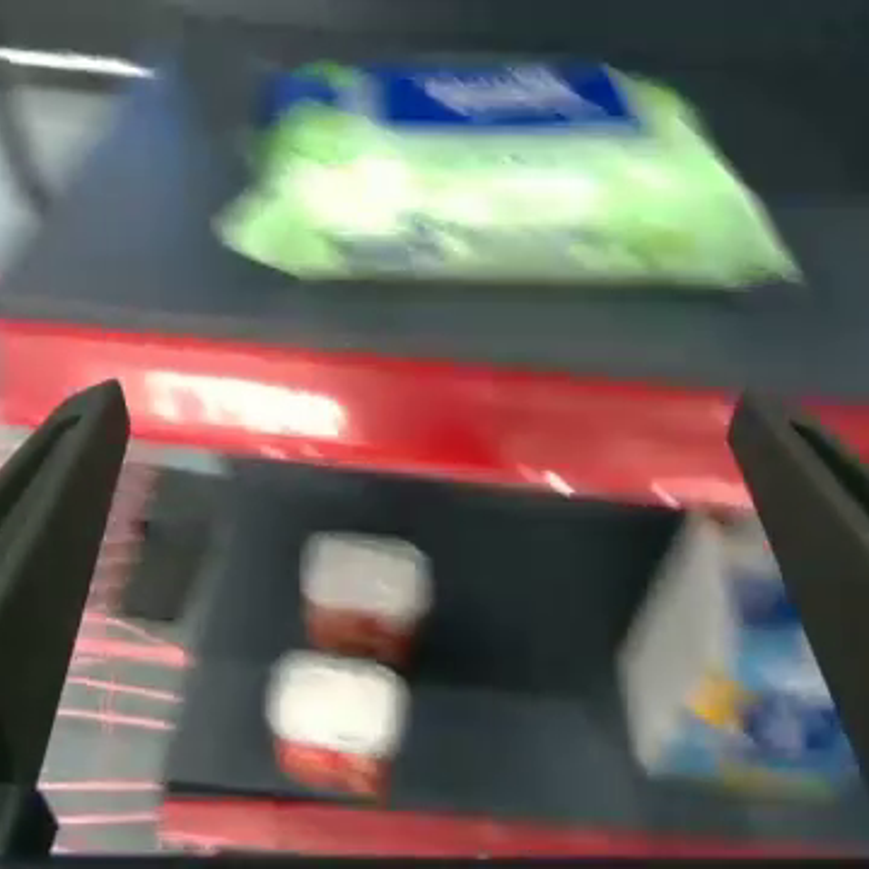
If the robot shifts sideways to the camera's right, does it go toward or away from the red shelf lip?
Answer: Toward.
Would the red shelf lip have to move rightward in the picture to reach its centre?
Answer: No.
